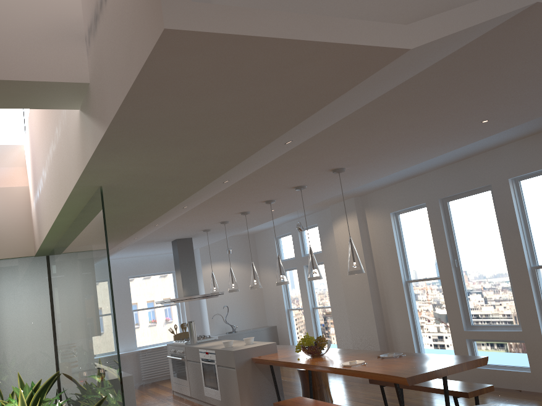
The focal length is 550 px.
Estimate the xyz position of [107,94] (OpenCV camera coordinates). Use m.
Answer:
(-0.66, -0.44, 2.20)

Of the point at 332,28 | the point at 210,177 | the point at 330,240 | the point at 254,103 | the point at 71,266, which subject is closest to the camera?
the point at 332,28

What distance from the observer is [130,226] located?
16.4ft

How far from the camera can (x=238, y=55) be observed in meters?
1.74

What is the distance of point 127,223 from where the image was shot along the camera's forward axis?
4.80 metres

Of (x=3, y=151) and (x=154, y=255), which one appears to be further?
(x=154, y=255)

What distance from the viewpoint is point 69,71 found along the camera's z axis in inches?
97.8

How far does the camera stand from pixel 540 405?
17.9 feet

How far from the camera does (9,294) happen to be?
6.10m

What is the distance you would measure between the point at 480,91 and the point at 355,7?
1695 mm

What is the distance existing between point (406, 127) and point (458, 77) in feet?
3.07

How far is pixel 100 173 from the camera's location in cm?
294

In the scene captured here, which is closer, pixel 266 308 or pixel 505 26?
pixel 505 26

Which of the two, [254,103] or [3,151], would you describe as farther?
[3,151]

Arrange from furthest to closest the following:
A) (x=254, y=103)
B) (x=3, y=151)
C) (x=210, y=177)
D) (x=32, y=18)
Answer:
(x=3, y=151) → (x=210, y=177) → (x=32, y=18) → (x=254, y=103)

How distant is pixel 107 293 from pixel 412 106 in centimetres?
221

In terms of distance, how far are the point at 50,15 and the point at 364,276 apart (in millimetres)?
6657

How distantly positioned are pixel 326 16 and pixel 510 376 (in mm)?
5794

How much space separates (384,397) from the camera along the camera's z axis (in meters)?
5.87

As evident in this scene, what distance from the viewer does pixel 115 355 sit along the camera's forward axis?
314 cm

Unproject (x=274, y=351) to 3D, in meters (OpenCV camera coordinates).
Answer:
(0.04, 1.88, 6.92)

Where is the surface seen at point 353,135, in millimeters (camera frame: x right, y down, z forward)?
(600, -491, 3996)

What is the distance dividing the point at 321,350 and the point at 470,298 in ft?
7.03
